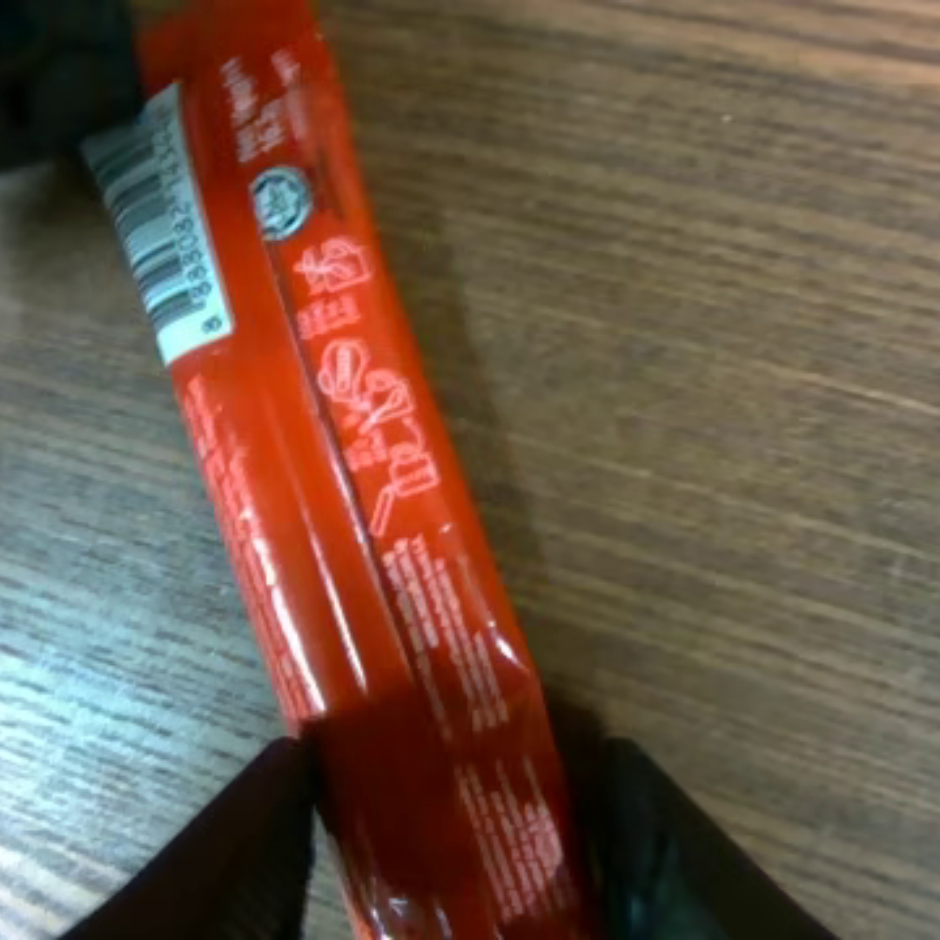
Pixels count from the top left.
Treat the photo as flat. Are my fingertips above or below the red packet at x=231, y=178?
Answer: In the photo, the fingertips are below the red packet at x=231, y=178.
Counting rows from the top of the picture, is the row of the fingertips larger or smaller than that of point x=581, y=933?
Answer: The row number is smaller for the fingertips.
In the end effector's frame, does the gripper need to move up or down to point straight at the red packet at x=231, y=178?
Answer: It's up in the gripper's frame.
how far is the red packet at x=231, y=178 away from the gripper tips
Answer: My estimate: 0.071m.
